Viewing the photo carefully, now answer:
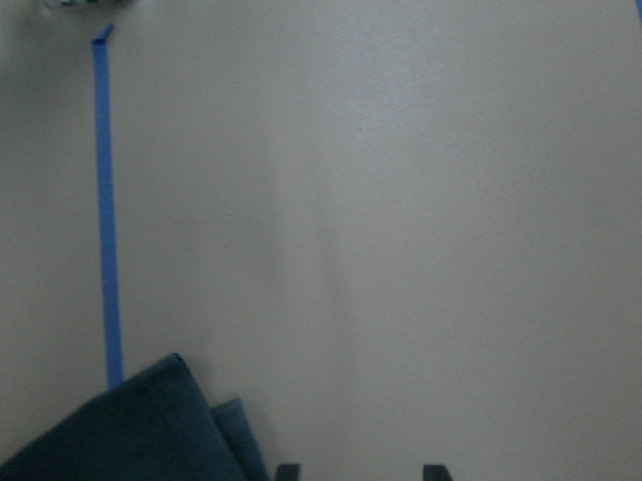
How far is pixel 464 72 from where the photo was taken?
33.5 cm

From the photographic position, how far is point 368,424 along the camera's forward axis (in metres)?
0.287

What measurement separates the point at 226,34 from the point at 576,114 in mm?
257

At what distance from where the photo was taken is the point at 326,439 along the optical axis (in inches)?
11.18

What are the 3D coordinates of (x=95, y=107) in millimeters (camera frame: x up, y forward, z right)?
(90, 317, -155)

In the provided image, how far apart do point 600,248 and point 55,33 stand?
1.333 feet

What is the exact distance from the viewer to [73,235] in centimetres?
30.0

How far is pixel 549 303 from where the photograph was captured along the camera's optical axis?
0.306 meters

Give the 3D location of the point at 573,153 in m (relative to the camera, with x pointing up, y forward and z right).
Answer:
(0.060, 0.326, 0.177)

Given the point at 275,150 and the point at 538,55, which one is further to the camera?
the point at 538,55

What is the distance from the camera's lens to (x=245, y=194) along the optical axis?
0.311 metres

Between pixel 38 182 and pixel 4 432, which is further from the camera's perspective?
pixel 38 182

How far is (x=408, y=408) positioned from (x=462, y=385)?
0.038m

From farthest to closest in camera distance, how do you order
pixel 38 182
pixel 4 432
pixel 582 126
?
pixel 582 126
pixel 38 182
pixel 4 432

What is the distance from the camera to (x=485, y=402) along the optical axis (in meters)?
0.292

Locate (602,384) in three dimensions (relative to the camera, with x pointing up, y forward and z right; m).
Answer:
(-0.093, 0.297, 0.180)

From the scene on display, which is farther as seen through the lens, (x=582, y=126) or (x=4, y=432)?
(x=582, y=126)

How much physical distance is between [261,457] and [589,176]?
0.286m

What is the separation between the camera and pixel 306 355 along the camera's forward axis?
0.293 m

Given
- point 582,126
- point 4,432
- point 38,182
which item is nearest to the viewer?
point 4,432

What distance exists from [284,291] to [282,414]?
0.076 meters

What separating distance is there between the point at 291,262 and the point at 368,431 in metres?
0.116

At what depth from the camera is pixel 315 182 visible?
1.031 ft
